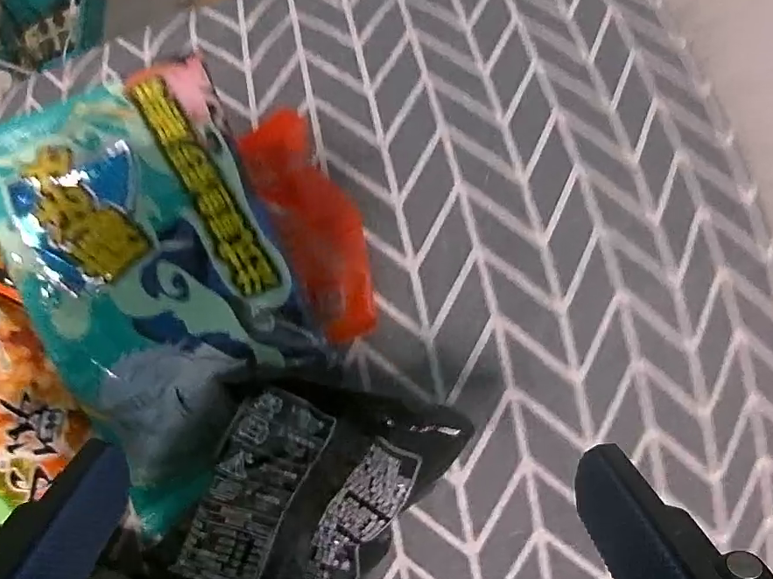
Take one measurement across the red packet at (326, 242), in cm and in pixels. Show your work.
Actual span ≈ 10.8 cm
Edge pixels: (266, 117), (370, 332)
Span in pixels = √((370 - 266)² + (332 - 117)²) = 239 px
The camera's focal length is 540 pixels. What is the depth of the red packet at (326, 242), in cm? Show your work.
Distance = focal length × actual span / span in pixels = 540 × 10.8 / 239 = 24.4 cm
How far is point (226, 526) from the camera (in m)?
0.18
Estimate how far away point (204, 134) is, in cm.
19.1
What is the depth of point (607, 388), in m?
0.21
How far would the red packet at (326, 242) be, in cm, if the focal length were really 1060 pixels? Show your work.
Distance = focal length × actual span / span in pixels = 1060 × 10.8 / 239 = 47.9 cm
